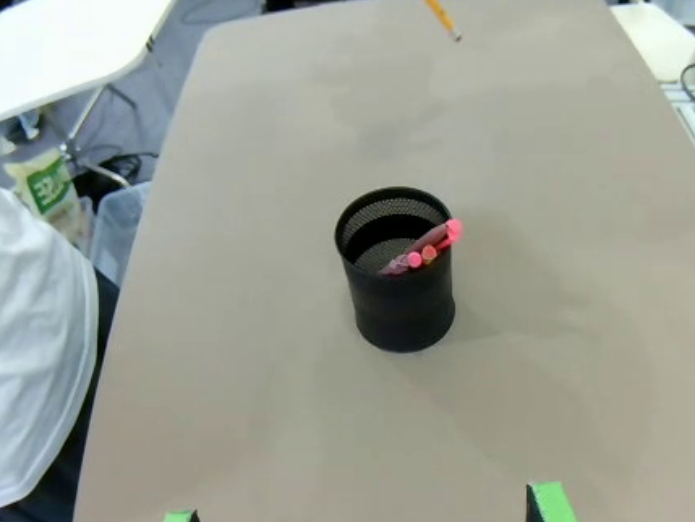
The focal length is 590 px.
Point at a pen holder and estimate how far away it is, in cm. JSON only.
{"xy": [405, 312], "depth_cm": 41.9}
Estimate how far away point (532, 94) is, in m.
0.60
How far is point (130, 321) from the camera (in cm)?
52.3
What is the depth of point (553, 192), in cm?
52.5
